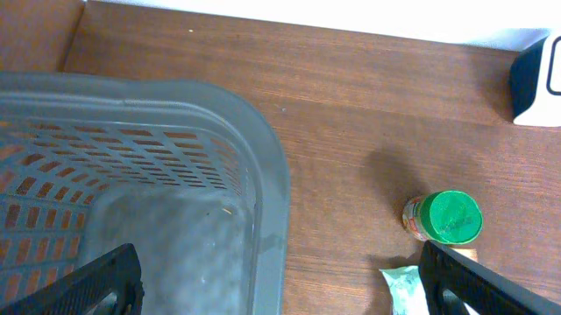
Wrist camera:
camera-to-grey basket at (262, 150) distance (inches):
7
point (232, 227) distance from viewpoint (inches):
16
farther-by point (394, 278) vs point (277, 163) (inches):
9
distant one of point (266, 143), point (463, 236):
point (463, 236)
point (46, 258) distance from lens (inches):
14
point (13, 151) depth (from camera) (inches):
10
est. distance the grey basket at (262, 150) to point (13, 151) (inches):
10
